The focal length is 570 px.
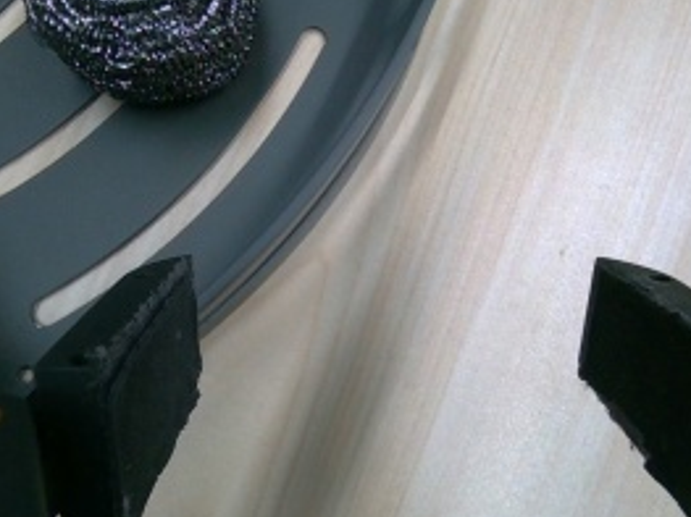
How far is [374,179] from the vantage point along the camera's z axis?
17.0cm

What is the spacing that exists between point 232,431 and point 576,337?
103mm

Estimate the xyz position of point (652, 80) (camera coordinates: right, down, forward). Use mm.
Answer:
(97, -56, 179)

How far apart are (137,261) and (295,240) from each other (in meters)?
0.046

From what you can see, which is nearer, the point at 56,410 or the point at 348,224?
the point at 56,410

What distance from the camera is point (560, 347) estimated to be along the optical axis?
166 millimetres

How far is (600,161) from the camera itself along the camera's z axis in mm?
174

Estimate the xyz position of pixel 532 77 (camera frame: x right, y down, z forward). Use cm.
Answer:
(5.8, -5.6, 17.7)

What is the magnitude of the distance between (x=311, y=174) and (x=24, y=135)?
0.280 ft

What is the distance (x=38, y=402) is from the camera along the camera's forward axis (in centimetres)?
6.5

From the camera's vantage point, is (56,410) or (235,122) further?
(235,122)

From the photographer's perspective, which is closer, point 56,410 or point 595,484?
point 56,410

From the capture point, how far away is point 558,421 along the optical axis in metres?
0.163

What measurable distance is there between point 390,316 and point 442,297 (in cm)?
1.6

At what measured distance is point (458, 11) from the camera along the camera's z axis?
0.584 ft

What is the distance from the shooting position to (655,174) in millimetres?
174

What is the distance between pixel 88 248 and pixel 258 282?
5.0 cm

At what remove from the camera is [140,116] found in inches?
6.64

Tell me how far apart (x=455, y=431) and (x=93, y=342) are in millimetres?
117

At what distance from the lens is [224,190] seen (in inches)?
6.58

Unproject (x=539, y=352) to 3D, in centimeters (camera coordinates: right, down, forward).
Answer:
(5.6, 2.7, 16.6)
